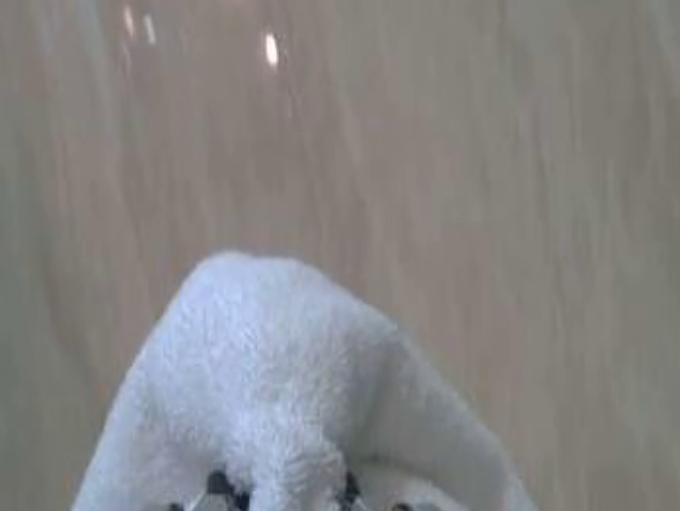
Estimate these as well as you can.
Do you have the towel in sight? -> Yes.
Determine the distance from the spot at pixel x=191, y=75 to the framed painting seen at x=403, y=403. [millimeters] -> No framed painting in view, so I can't say.
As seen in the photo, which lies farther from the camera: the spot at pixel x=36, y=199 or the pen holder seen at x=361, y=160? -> The camera can't see the pen holder from here.
